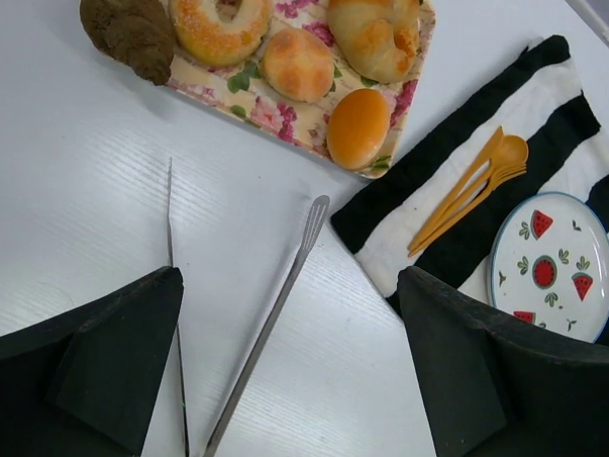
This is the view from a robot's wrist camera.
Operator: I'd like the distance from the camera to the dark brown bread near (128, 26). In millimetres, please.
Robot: 278 mm.
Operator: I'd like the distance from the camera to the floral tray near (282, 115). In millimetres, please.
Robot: 384 mm.
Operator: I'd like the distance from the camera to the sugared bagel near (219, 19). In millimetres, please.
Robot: 328 mm.
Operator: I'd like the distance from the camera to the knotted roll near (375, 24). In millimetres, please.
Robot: 368 mm.
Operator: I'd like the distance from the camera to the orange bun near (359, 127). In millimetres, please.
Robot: 358 mm.
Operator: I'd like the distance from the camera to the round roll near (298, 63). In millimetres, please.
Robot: 347 mm.
